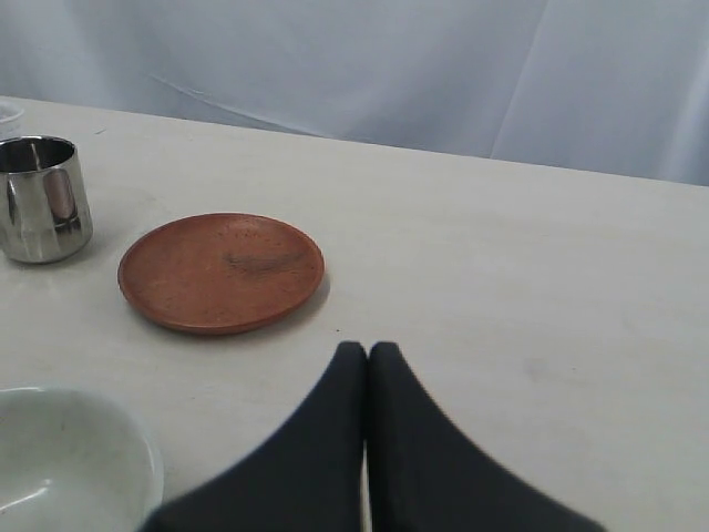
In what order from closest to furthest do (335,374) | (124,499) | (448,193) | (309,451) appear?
(309,451) < (335,374) < (124,499) < (448,193)

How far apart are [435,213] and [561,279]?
13.9 centimetres

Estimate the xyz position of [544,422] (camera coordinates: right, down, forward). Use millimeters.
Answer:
(117, 109, 337)

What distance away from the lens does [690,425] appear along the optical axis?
34.4 centimetres

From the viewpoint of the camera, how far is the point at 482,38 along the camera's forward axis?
65.2 centimetres

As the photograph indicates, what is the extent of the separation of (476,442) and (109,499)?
7.79 inches

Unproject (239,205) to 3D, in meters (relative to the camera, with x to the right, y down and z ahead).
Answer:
(-0.110, -0.038, 0.532)

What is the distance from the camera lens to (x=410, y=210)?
1.806 feet

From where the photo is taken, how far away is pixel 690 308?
446 mm

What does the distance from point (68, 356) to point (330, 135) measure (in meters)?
0.49

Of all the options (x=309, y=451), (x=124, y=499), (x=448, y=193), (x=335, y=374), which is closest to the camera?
(x=309, y=451)

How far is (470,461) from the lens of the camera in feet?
0.24

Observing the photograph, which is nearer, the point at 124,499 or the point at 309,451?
the point at 309,451

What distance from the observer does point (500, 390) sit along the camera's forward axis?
35.6cm

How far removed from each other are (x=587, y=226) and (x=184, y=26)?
550 millimetres

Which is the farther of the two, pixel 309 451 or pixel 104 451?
pixel 104 451

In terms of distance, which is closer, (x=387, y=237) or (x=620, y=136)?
(x=387, y=237)

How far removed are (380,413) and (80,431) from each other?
229mm

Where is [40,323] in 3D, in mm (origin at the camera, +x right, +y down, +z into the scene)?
(-214, 54, 377)

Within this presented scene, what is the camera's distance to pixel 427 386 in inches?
13.95

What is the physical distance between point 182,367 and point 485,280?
0.25m

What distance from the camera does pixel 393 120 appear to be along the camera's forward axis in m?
0.73

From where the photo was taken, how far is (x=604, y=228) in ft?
1.79
